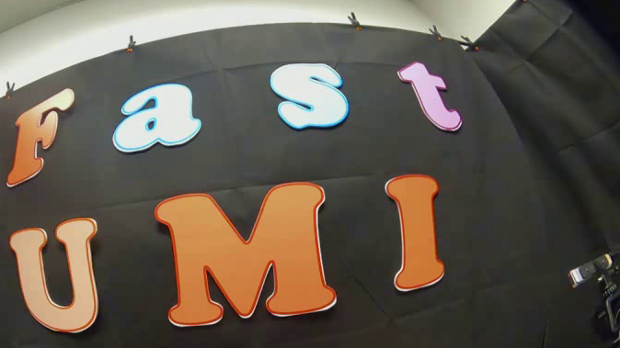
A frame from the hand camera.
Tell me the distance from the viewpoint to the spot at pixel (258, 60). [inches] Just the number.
32.5
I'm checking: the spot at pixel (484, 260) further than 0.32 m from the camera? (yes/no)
yes
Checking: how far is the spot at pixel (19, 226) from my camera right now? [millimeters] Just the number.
532
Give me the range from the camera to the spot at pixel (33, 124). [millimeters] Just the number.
654
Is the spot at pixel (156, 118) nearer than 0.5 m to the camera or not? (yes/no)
no
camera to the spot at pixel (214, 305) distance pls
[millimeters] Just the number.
577
